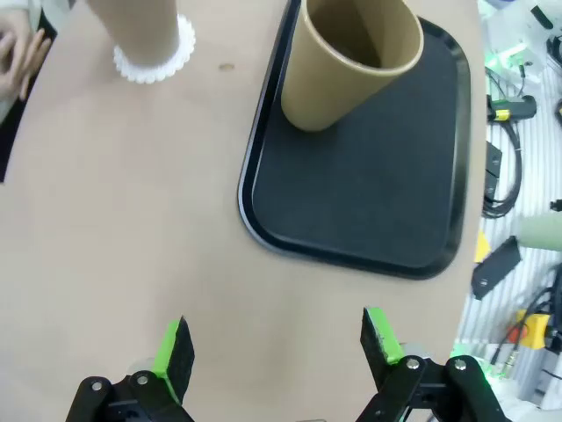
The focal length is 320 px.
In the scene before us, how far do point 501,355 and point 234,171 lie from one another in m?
0.590

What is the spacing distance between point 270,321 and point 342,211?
0.137 metres

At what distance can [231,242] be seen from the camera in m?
0.312

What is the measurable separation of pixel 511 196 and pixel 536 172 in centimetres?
13.5

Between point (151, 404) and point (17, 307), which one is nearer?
point (151, 404)

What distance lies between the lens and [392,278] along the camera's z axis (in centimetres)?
33.6

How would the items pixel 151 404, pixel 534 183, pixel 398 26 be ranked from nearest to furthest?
pixel 151 404 < pixel 398 26 < pixel 534 183

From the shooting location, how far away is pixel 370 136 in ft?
1.105

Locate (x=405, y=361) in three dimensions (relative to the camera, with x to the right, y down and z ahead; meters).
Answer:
(0.043, 0.050, 0.095)

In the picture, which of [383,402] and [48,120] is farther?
[48,120]

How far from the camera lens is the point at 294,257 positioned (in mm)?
316

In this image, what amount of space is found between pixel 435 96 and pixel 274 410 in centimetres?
42.5

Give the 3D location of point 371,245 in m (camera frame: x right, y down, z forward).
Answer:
(0.099, 0.033, 0.330)

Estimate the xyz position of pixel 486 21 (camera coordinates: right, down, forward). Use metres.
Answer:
(0.494, -0.459, 0.537)

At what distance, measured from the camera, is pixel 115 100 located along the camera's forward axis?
0.980 feet

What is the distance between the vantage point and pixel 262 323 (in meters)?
0.313

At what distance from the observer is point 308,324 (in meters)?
0.320

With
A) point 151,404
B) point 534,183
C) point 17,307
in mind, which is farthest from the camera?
point 534,183

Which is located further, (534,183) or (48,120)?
(534,183)

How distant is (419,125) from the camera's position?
0.348 metres

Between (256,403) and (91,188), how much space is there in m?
0.292

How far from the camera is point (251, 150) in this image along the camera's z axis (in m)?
0.308
